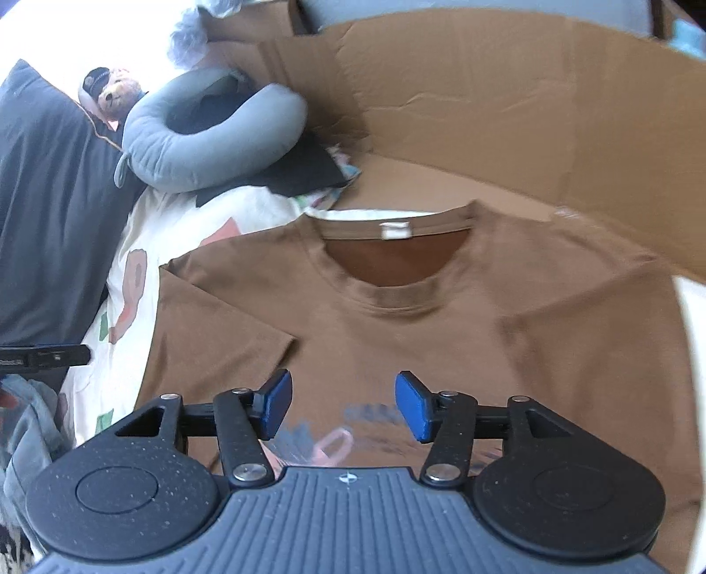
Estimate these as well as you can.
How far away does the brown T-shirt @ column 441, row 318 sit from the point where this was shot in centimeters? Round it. It's about 26 cm away.
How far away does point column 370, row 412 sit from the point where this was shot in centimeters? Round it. It's about 24 cm away.
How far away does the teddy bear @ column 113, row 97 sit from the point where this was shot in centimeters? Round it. It's about 38 cm away.
